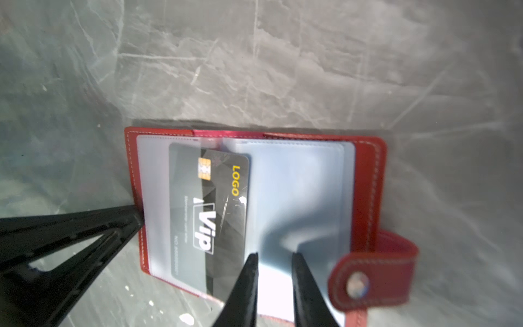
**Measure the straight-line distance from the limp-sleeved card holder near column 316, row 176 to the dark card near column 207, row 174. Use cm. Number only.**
6.2

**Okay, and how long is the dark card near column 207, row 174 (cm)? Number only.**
9.2

